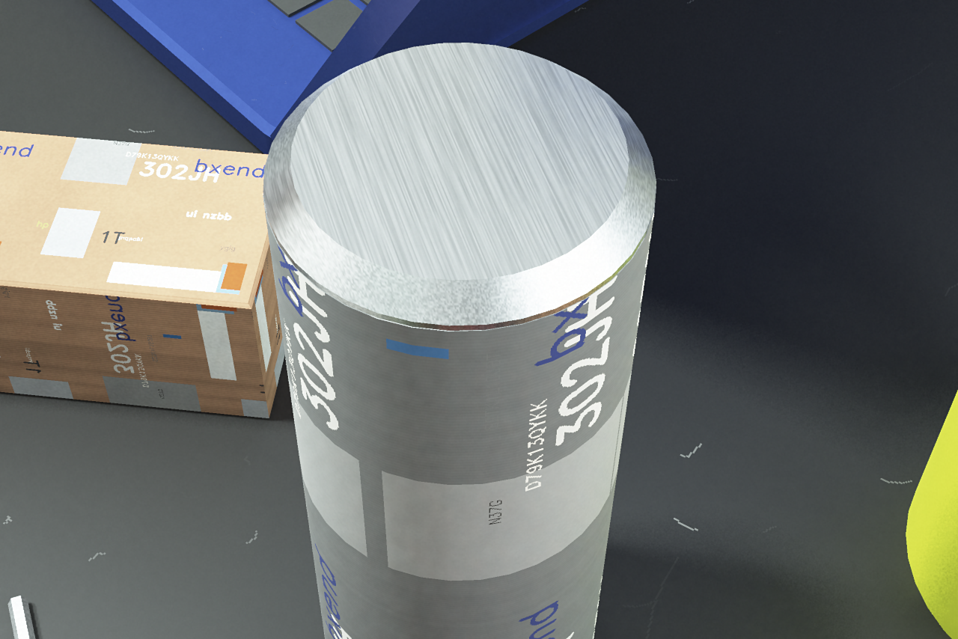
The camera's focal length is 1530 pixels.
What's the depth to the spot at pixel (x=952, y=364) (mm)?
352 millimetres.
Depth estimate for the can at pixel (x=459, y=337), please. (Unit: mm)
192 millimetres.
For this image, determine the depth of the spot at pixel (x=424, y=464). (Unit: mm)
214 millimetres.
